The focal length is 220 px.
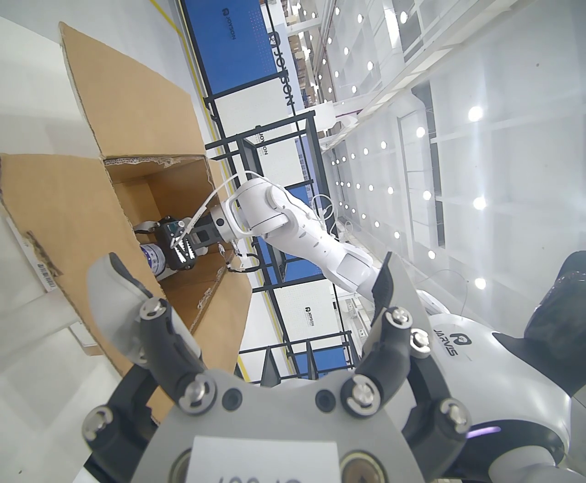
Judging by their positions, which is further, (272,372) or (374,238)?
(374,238)

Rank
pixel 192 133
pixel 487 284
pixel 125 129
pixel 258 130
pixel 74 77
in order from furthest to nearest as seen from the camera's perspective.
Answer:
pixel 487 284 → pixel 258 130 → pixel 192 133 → pixel 125 129 → pixel 74 77

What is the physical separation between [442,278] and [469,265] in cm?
60.8

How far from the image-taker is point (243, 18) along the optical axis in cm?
254.2

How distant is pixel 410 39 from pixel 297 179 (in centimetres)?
347.3

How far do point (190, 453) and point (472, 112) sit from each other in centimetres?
525.3

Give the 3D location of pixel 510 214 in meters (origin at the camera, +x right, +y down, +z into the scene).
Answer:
(3.746, -0.501, 3.318)

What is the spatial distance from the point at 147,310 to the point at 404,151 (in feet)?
19.265

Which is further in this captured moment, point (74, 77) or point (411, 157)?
point (411, 157)

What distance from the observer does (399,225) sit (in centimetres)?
547.4

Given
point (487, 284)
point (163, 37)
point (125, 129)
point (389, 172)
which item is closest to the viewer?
point (125, 129)

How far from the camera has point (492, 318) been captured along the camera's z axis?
3.916 metres

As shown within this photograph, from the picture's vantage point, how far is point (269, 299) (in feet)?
11.771

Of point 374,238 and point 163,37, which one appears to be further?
point 374,238

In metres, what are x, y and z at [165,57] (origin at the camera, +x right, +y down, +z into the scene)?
(-1.146, -1.888, 2.078)

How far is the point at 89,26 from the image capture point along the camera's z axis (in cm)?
115.5

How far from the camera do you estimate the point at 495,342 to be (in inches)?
14.71

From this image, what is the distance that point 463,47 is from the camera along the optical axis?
10.668ft

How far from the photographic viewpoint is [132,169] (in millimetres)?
312

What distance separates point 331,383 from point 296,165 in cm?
326.7

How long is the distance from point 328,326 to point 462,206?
339.8 cm

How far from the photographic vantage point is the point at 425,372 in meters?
0.074

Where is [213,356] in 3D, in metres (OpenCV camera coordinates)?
(-0.099, 0.164, 0.319)
